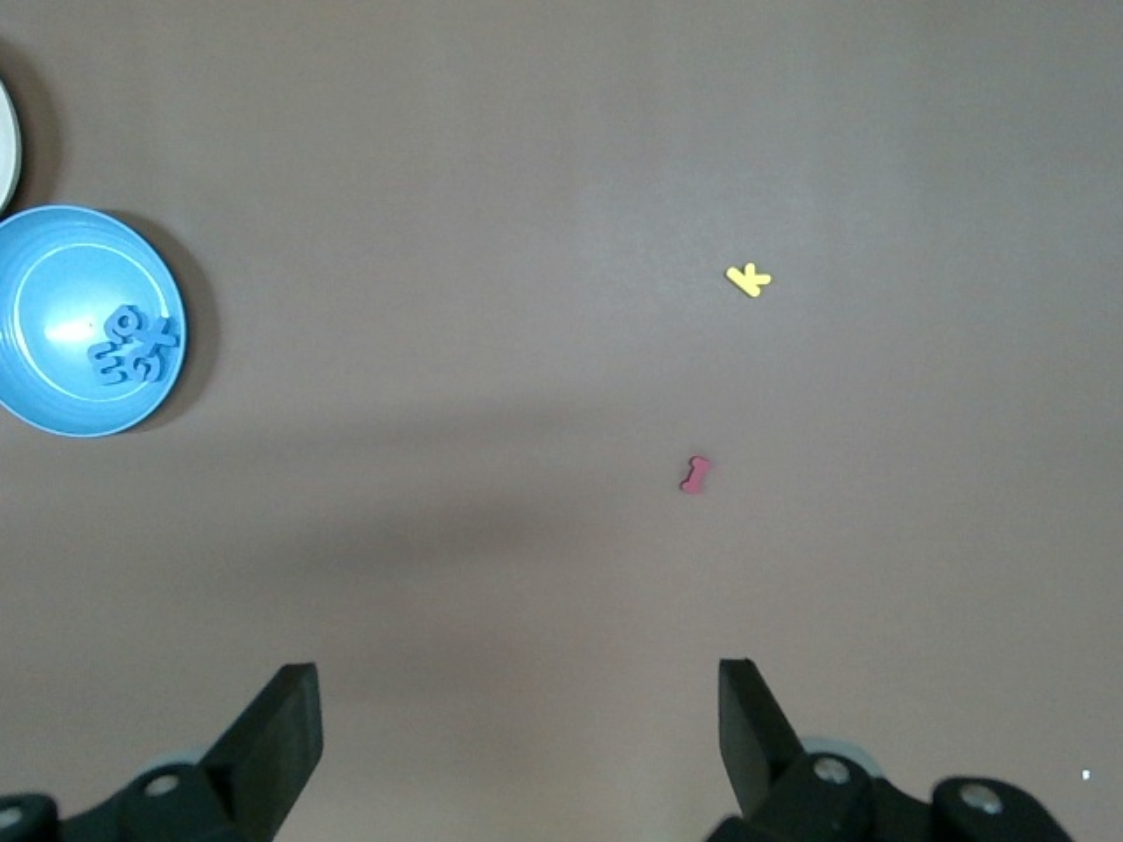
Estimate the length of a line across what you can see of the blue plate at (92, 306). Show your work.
Real size ≈ 19.4 cm
Edges: (92, 211), (92, 435)
Size in the image = 435 − 211 = 224 px
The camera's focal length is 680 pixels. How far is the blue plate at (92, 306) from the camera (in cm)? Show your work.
Distance from the camera = focal length × real size ÷ size in the image = 680 × 19.4 ÷ 224 = 58.9 cm
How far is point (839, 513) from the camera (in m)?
0.603
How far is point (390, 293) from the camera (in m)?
0.588
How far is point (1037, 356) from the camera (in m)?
0.576
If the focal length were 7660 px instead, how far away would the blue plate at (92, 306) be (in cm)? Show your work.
Distance from the camera = focal length × real size ÷ size in the image = 7660 × 19.4 ÷ 224 = 663.4 cm
